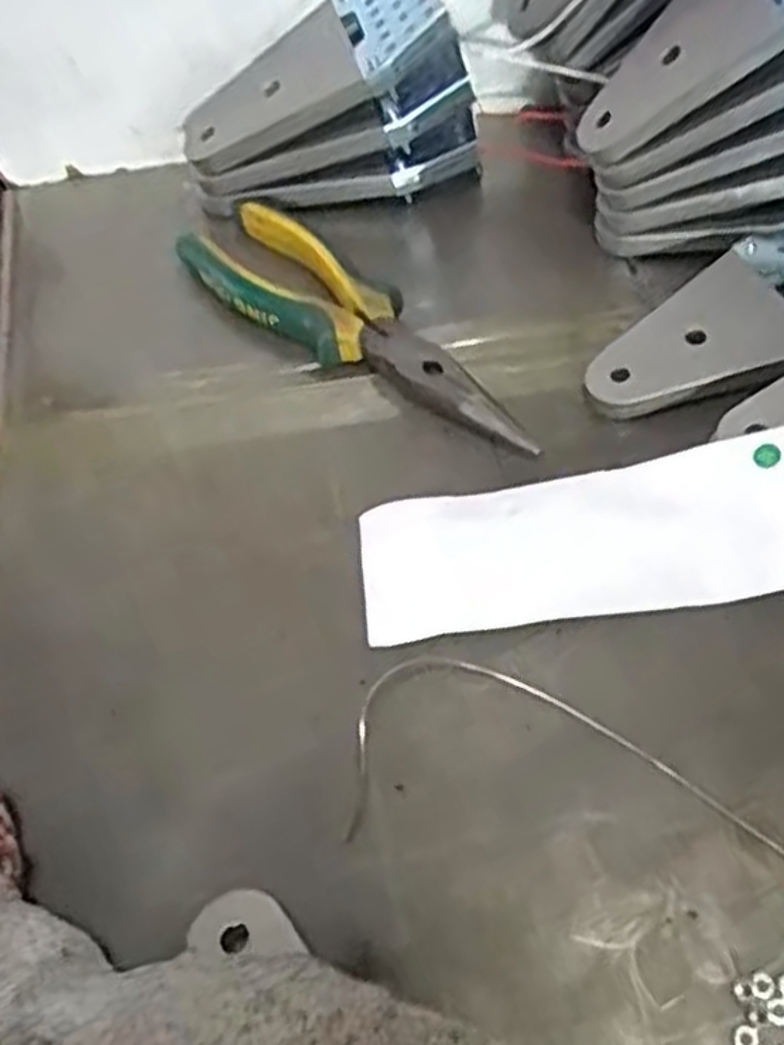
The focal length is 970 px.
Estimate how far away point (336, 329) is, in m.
0.407
